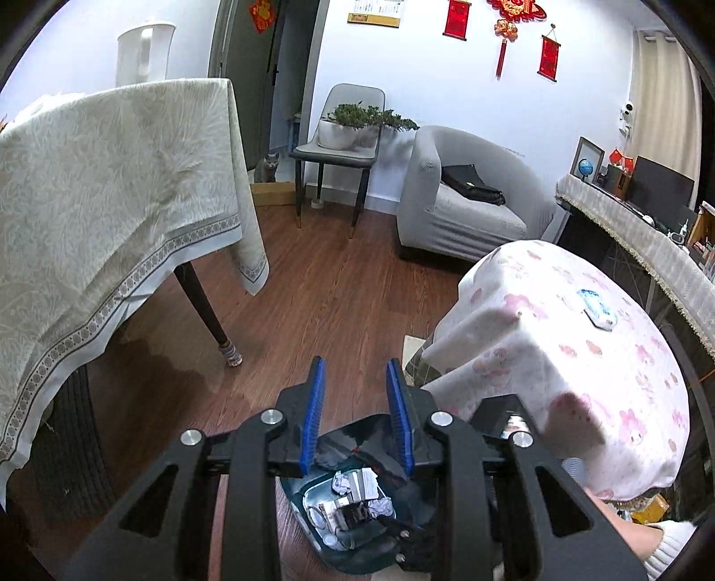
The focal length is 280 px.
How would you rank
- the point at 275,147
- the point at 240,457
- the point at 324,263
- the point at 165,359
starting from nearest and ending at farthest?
the point at 240,457
the point at 165,359
the point at 324,263
the point at 275,147

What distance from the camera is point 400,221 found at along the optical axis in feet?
4.180

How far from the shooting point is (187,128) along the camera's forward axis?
10.62 inches

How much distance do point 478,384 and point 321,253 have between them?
1068mm

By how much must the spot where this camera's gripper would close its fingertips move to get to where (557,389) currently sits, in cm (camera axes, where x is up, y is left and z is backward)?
(-5.4, -19.3, -6.9)

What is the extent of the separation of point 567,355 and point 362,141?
1.496 m

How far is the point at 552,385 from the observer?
206mm

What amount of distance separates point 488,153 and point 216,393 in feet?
5.597

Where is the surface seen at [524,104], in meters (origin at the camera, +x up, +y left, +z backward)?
(1.174, -1.032, -1.127)

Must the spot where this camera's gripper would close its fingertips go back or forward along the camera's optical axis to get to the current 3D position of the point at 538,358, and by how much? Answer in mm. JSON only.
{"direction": "forward", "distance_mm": 96}

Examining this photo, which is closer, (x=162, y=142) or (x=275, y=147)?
(x=162, y=142)

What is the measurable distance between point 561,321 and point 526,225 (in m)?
1.052

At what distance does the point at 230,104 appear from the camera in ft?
1.063

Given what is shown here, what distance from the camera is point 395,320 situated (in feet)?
3.254

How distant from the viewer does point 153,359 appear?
67.8 centimetres

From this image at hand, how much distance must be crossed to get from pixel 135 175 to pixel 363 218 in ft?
4.889

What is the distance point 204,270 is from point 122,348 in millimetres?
502

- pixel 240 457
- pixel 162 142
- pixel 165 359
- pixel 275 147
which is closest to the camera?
pixel 240 457

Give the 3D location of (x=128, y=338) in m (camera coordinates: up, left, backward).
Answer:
(-0.145, 0.792, -0.705)

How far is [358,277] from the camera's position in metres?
1.164

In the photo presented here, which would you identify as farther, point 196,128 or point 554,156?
point 554,156

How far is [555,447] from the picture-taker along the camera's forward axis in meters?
0.203

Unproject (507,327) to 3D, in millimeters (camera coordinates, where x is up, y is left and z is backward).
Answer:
(-35, -172, -276)

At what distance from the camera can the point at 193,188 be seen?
330mm

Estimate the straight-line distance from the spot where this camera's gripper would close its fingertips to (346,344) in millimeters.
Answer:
752

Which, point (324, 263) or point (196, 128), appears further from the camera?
point (324, 263)

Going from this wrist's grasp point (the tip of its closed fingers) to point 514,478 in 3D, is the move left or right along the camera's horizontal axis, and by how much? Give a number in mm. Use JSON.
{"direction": "right", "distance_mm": 45}
